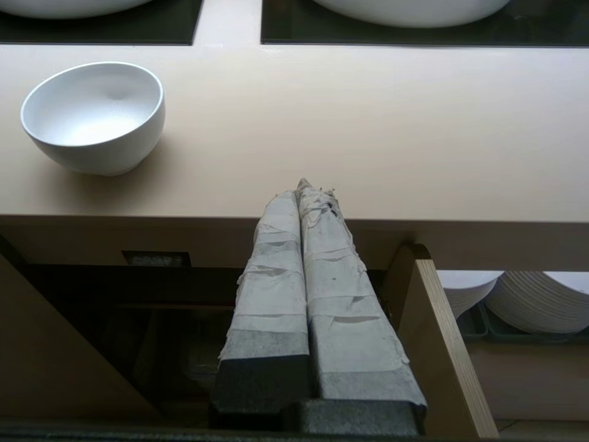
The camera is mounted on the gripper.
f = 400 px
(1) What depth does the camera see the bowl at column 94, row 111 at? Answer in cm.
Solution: 37.2
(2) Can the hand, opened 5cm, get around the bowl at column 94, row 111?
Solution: Nope.
